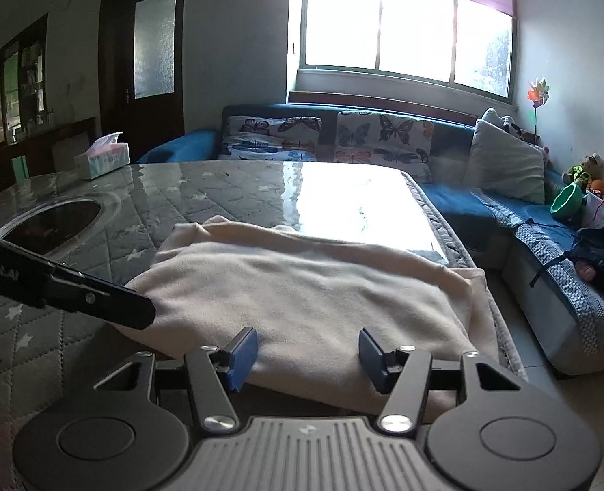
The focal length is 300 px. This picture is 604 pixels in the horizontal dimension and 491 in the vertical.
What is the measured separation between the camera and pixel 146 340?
0.550 ft

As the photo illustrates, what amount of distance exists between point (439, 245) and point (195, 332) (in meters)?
0.276

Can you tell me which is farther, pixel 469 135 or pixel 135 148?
pixel 135 148

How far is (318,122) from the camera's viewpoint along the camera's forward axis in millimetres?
1798

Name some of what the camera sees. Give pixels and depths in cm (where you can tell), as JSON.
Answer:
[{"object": "tissue box", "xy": [102, 160], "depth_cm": 58.1}, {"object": "blue sofa", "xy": [490, 221], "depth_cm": 130.3}, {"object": "grey pillow", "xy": [506, 164], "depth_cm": 163.0}, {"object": "cream garment", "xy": [307, 298], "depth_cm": 20.2}, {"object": "green bowl", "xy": [567, 202]}, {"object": "grey quilted table", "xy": [210, 184], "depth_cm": 48.6}]

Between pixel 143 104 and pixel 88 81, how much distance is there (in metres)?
0.612

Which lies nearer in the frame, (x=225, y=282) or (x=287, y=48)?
(x=225, y=282)

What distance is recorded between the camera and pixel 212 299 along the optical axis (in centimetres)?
19.1

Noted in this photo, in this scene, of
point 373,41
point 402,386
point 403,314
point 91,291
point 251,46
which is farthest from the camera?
point 373,41

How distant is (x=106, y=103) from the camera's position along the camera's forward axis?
195.0 centimetres

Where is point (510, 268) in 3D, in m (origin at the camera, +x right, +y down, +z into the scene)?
(1.083, 0.106, 1.295)

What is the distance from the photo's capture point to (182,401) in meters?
0.141

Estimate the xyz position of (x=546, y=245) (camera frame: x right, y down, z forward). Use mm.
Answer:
(1097, -18, 1027)

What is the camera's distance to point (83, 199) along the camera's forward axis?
1.523ft

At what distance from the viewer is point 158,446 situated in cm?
4.3

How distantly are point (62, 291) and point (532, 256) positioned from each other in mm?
1528

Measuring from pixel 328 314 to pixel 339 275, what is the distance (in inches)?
1.73

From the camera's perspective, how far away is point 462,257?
0.296 metres
